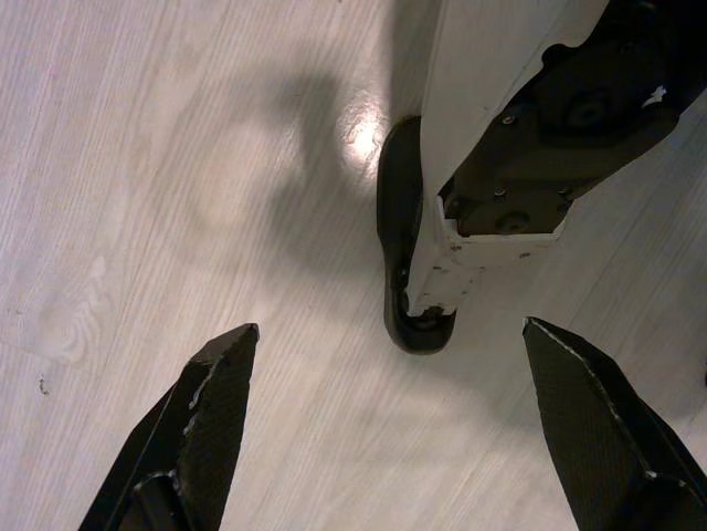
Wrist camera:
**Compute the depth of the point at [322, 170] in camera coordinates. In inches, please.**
16.8 in

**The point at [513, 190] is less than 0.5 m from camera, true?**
Yes

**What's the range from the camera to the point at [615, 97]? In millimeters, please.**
156 mm

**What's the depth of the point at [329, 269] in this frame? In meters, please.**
0.450 m

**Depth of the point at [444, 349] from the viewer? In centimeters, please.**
46.8 cm

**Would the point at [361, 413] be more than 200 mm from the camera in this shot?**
Yes

